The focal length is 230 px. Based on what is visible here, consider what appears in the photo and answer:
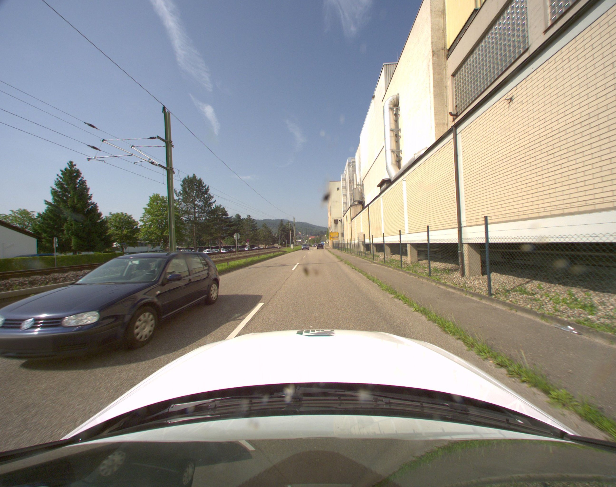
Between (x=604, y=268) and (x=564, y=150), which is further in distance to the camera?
(x=604, y=268)

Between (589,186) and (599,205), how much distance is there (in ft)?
1.21

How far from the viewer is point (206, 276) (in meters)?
5.66

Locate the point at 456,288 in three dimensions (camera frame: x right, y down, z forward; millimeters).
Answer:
(3995, 1267, 6380)

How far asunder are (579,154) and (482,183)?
249 centimetres

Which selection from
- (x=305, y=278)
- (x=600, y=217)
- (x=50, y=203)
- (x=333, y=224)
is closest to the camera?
(x=600, y=217)

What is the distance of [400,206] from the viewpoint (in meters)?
13.3

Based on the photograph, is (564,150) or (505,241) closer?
(564,150)

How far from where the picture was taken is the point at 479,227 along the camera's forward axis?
665cm

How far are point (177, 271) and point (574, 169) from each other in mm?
8749

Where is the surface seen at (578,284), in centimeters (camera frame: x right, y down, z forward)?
(605, 96, 525)

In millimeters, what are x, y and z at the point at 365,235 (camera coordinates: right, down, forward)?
(5851, -756, 25435)

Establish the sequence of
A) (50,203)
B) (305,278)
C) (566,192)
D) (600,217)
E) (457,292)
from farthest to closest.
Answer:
(50,203), (305,278), (457,292), (566,192), (600,217)

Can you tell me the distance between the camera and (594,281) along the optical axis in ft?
17.6

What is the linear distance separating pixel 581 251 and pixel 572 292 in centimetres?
188

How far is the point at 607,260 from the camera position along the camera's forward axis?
5.87 m

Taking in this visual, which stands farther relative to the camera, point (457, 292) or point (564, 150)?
point (457, 292)

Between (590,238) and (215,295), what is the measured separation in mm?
7945

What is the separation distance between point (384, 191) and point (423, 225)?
6.83 meters

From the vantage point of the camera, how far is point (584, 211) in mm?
3939

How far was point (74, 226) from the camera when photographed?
2888cm

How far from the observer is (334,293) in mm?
7043

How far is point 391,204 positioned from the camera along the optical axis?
15106 millimetres
